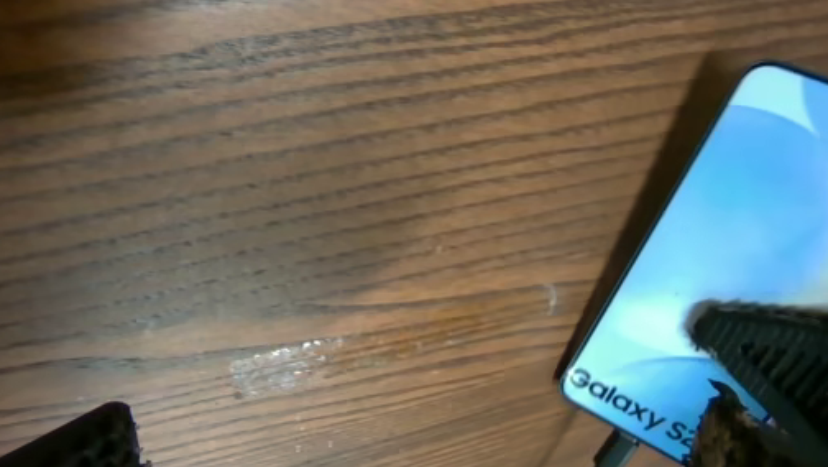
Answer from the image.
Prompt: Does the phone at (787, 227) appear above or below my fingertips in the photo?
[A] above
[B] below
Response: A

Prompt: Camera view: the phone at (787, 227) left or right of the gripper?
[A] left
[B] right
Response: B

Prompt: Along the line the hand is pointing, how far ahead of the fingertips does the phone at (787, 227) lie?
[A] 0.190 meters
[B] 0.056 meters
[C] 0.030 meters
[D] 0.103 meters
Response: D

